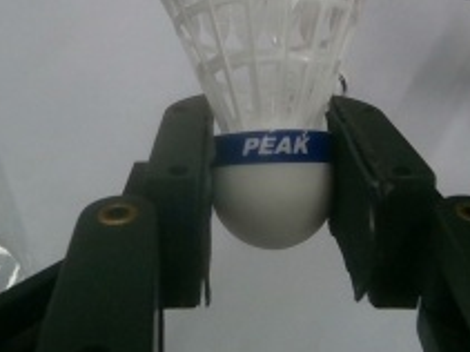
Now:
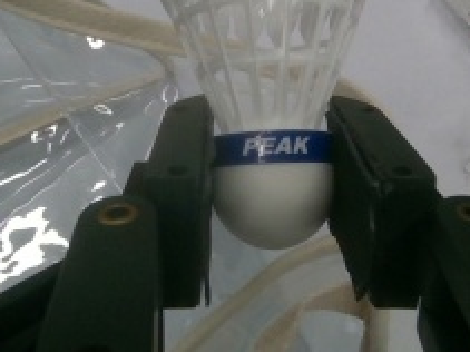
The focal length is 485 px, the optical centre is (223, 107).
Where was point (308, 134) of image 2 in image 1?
on the gripper
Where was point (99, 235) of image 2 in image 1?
on the gripper
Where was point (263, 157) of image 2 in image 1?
moved
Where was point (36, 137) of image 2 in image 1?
out of view
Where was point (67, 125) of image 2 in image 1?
out of view
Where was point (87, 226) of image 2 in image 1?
on the gripper
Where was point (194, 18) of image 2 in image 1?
moved
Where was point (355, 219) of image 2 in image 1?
on the gripper
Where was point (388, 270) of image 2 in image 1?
on the gripper
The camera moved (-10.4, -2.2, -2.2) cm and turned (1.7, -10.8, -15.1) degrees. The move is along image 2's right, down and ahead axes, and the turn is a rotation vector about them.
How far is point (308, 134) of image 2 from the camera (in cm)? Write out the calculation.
Same point in image 1: it moves with the camera, so can't triangulate
Depth by eye ≈ 8.9 cm
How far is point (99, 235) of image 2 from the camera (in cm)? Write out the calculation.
Same point in image 1: it moves with the camera, so can't triangulate
Depth by eye ≈ 6.6 cm
